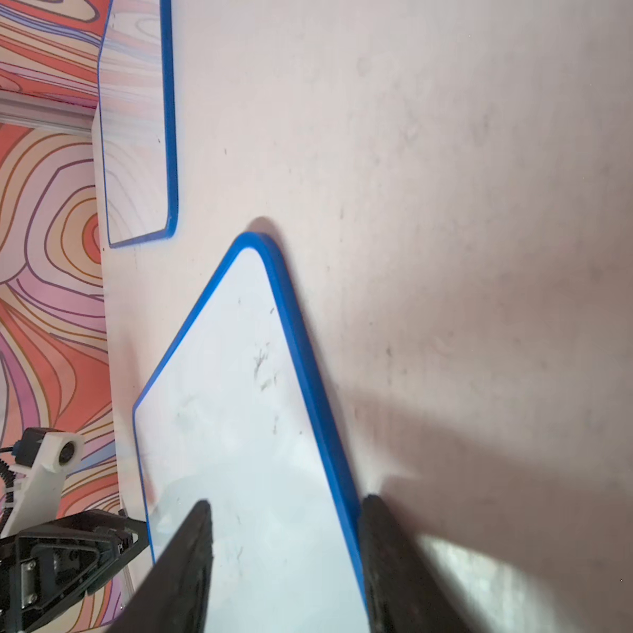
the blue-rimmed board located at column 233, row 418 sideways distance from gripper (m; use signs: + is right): -0.028
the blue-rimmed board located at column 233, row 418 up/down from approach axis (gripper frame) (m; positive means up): -0.031
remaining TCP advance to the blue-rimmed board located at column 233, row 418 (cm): 7.1
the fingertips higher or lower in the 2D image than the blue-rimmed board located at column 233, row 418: lower
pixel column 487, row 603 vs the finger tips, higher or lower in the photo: lower
